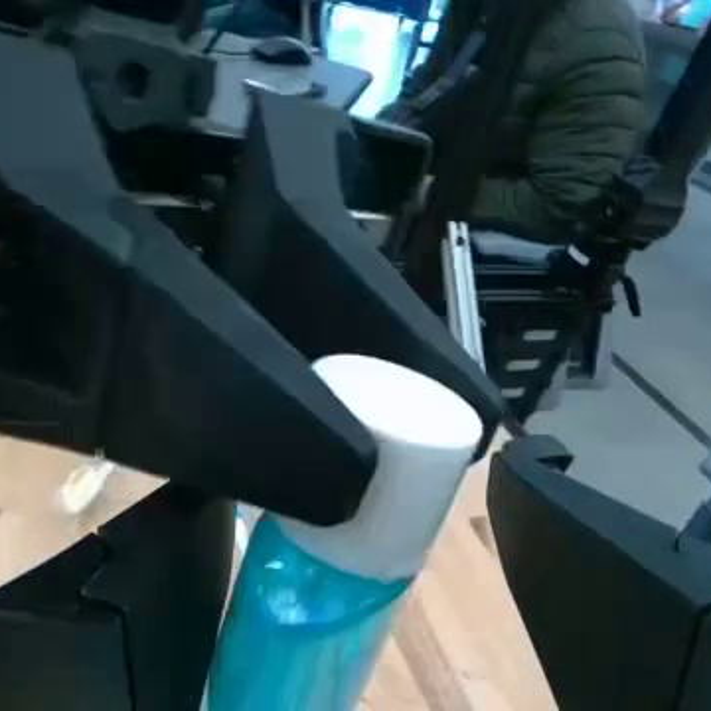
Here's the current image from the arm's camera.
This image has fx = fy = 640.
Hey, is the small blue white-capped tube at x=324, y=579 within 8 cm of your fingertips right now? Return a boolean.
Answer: True
